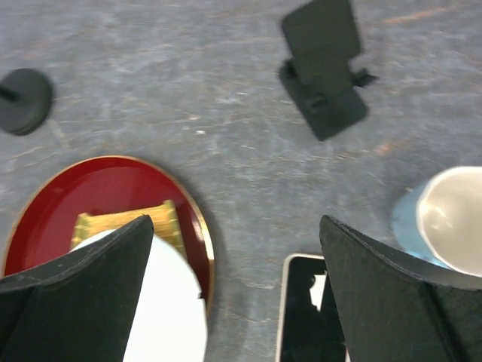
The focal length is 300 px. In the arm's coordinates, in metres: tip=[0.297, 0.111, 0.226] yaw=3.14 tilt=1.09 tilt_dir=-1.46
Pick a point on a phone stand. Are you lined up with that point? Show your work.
Phone stand: at (317, 77)
Where the gripper would land if lowered straight down: (275, 235)
Gap right in the image ≈ 0.055 m
Gap up in the image ≈ 0.151 m
Image right, in the arm's axes = (cos(yaw), sin(yaw)) = (cos(3.14), sin(3.14)) = (-1.000, 0.002)
Image up, in the arm's axes = (-sin(yaw), cos(yaw)) = (-0.002, -1.000)
Move = gap right * image right + gap up * image up = 0.055 * (-1.000, 0.002) + 0.151 * (-0.002, -1.000) = (-0.055, -0.151) m
Target = tip + move = (0.297, 0.111) + (-0.055, -0.151) = (0.242, -0.040) m
Distance to move = sqrt((-0.055)^2 + (-0.151)^2) = 0.161 m
Lined up (within 0.02 m)? 0.161 >= 0.02, so no
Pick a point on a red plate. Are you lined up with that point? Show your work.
Red plate: at (109, 184)
Where the gripper would land if lowered straight down: (275, 235)
Gap right in the image ≈ -0.228 m
Gap up in the image ≈ 0.074 m
Image right, in the arm's axes = (cos(yaw), sin(yaw)) = (cos(3.14), sin(3.14)) = (-1.000, 0.002)
Image up, in the arm's axes = (-sin(yaw), cos(yaw)) = (-0.002, -1.000)
Move = gap right * image right + gap up * image up = -0.228 * (-1.000, 0.002) + 0.074 * (-0.002, -1.000) = (0.228, -0.074) m
Target = tip + move = (0.297, 0.111) + (0.228, -0.074) = (0.525, 0.037) m
Distance to move = sqrt(0.228^2 + (-0.074)^2) = 0.240 m
Lined up (within 0.02 m)? 0.240 >= 0.02, so no
